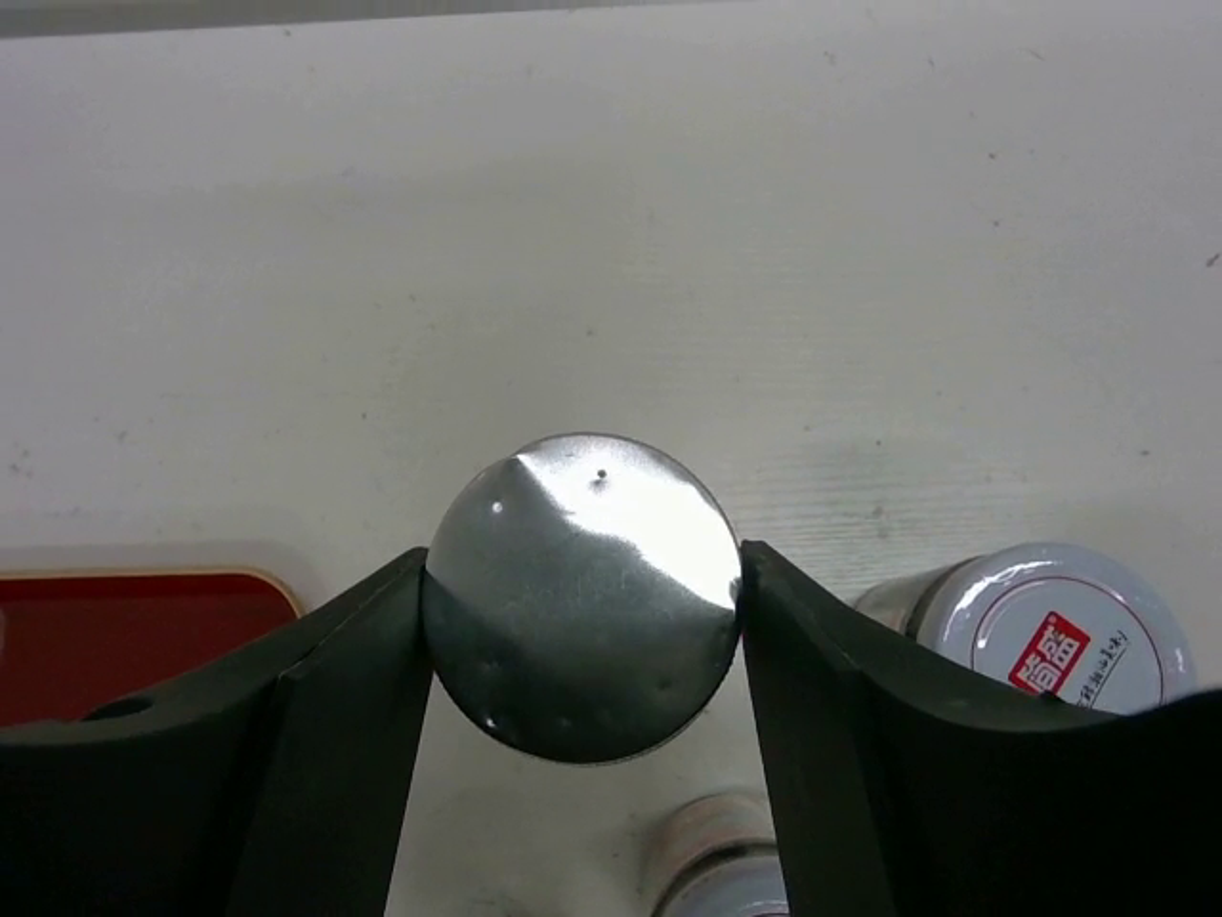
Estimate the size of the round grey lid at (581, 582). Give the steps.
True span ≈ 5.7 cm
Edge pixels: (575, 763), (586, 434)
Span in pixels = √((586 - 575)² + (763 - 434)²) = 329 px
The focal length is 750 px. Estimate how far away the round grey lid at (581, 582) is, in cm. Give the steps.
Depth = focal length · true span / span in pixels = 750 · 5.7 / 329 = 13.0 cm
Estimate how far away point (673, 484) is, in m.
0.135
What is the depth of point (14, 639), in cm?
28.1
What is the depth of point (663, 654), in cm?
12.2
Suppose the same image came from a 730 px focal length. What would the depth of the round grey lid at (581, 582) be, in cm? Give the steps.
Depth = focal length · true span / span in pixels = 730 · 5.7 / 329 = 12.6 cm
